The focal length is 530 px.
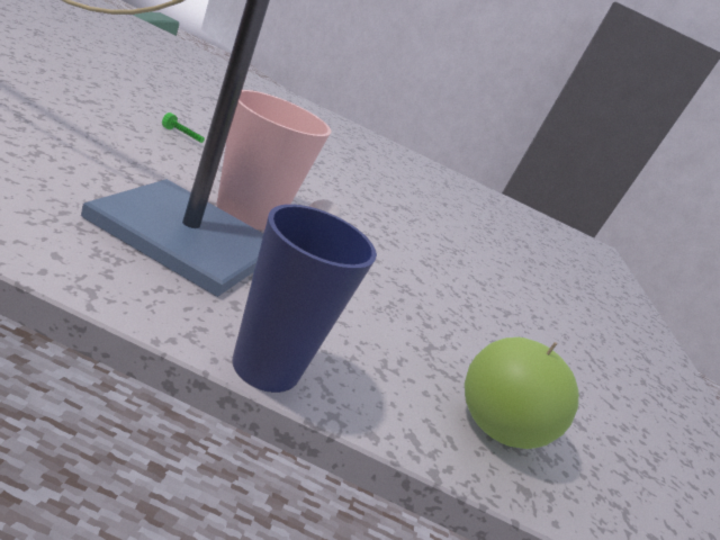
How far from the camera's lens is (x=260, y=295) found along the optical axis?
0.301m

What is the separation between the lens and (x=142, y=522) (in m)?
1.014

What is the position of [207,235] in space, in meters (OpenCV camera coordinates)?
(-0.123, -0.028, 0.428)

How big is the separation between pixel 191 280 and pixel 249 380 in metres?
0.103

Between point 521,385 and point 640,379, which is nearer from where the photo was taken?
point 521,385

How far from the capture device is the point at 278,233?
28.2cm

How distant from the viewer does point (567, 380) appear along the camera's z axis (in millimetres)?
355

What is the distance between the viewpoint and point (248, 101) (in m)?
0.498

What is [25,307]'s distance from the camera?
327mm

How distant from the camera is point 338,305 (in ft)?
0.989

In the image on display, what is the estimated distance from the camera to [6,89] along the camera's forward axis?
53.8cm

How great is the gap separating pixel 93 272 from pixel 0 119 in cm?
23.5

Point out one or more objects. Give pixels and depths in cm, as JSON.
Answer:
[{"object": "bolt", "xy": [172, 124], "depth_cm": 61.6}, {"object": "cup", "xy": [297, 293], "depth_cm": 28.8}]

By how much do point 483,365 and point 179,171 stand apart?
14.18 inches

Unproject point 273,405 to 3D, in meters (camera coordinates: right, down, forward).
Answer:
(-0.052, 0.082, 0.323)

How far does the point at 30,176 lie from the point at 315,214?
257 mm

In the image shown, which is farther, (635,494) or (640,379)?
(640,379)

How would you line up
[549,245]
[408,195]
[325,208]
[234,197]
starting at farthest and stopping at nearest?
1. [549,245]
2. [408,195]
3. [325,208]
4. [234,197]
